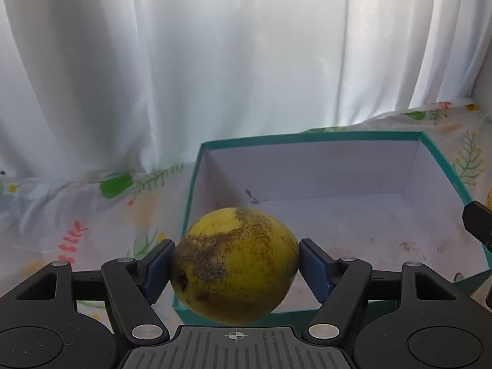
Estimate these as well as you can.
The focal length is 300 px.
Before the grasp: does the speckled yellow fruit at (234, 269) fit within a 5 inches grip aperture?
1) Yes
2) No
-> 1)
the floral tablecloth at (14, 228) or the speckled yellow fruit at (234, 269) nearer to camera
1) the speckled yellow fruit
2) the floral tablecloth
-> 1)
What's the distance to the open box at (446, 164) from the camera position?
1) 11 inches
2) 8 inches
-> 1)
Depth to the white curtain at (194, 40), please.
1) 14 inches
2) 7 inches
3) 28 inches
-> 1)
